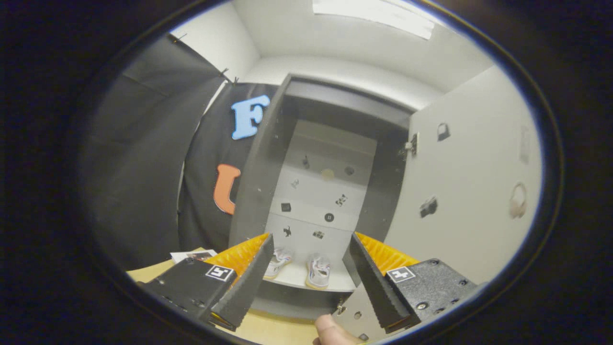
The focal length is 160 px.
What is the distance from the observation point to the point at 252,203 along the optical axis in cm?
36.9

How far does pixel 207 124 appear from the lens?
2.691 feet

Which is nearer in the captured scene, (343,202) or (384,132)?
(384,132)

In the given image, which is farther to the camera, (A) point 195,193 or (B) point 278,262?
(A) point 195,193

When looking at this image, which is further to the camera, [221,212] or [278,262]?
[221,212]

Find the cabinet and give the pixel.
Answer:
(287, 143)

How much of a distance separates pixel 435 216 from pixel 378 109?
1.044ft

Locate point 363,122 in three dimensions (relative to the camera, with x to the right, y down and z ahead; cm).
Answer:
(15.7, -19.6, 43.0)

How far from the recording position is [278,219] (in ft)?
1.88

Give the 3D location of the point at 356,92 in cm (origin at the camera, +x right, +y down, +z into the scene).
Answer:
(12.0, -26.3, 34.6)

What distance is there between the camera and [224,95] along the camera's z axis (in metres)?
0.86

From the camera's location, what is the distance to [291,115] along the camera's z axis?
0.49 meters

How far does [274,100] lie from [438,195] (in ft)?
1.36

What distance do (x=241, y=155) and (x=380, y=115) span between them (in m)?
0.75

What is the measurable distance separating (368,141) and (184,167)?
108.1 cm

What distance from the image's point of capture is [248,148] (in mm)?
833

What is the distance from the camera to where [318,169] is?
1.963ft

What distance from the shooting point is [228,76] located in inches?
32.71
